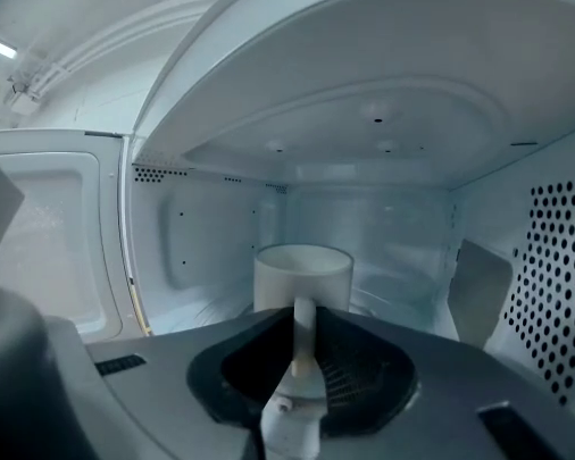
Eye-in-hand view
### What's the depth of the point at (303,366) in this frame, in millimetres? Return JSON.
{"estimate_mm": 96}

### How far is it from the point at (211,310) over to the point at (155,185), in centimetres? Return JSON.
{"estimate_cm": 16.0}

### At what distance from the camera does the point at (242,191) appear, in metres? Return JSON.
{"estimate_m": 0.272}

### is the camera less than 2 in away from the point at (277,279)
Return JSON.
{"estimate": false}

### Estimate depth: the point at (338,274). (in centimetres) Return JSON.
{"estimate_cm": 11.3}

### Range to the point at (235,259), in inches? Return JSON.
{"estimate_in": 10.9}

